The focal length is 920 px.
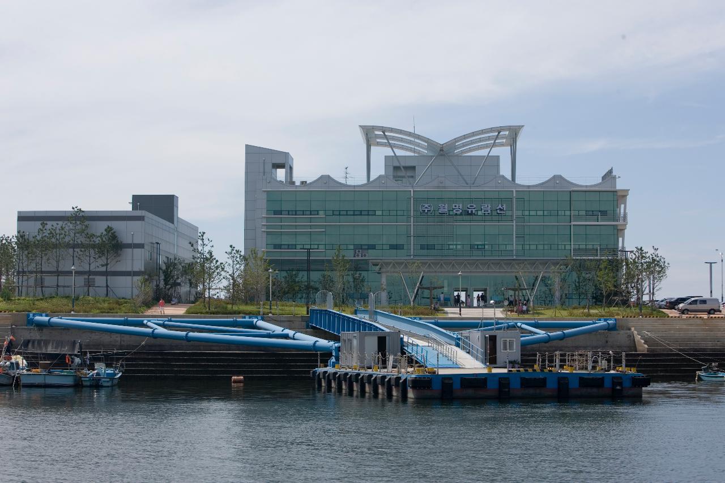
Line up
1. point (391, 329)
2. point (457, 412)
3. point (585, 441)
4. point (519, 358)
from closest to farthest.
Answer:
point (585, 441)
point (457, 412)
point (519, 358)
point (391, 329)

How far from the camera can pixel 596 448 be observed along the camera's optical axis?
130 ft

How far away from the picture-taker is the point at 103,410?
52344 millimetres

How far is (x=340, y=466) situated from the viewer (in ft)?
118

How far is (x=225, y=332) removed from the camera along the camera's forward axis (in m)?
79.7

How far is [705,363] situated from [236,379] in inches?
1507

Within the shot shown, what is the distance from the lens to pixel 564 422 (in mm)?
46531

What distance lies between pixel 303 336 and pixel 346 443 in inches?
1250

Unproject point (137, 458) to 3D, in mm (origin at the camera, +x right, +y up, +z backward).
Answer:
(-9192, -8880, -37656)

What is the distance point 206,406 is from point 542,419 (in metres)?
19.9

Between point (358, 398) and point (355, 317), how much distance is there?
15.4 m

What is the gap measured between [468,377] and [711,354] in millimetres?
32630

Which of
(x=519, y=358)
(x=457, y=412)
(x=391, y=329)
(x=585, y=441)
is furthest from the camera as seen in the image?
(x=391, y=329)

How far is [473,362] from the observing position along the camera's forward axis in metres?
60.3

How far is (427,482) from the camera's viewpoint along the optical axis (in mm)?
33281

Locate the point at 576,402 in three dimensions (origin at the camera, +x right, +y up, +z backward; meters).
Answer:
(12.53, -9.46, -54.06)

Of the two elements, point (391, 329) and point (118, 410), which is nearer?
point (118, 410)

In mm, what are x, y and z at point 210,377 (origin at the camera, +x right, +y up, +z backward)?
(-12187, -10934, -74188)

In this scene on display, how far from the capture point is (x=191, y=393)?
62.3 metres

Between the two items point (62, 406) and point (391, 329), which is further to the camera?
point (391, 329)

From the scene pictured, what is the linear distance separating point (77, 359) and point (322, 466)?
37118 mm

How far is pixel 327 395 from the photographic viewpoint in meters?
60.5
